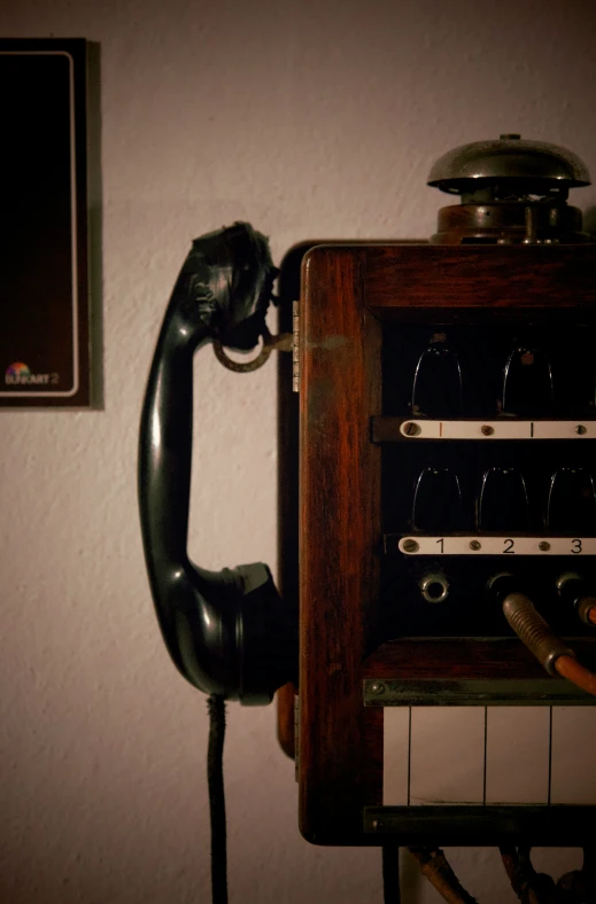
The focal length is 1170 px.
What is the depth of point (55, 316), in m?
0.643
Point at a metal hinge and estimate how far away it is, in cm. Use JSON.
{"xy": [295, 347], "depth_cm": 53.6}
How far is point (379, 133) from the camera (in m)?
0.637
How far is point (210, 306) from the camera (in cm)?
55.9
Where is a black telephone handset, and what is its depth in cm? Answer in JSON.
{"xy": [187, 594], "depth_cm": 56.1}
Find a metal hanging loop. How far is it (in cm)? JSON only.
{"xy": [262, 355], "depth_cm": 58.3}
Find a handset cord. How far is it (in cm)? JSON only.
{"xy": [216, 797], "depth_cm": 58.5}
